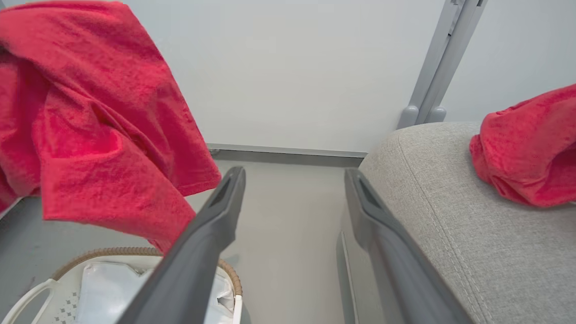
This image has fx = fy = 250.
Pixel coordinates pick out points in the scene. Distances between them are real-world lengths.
est. distance the spot at pixel x=535, y=125 to the spot at pixel x=40, y=76: 0.396 metres
the spot at pixel x=196, y=244-to-spot at pixel x=507, y=42 depth gap: 0.438 metres
closer to viewer the spot at pixel x=71, y=54 vs the spot at pixel x=296, y=322: The spot at pixel x=71, y=54
depth reading for the spot at pixel x=40, y=76: 0.160 metres
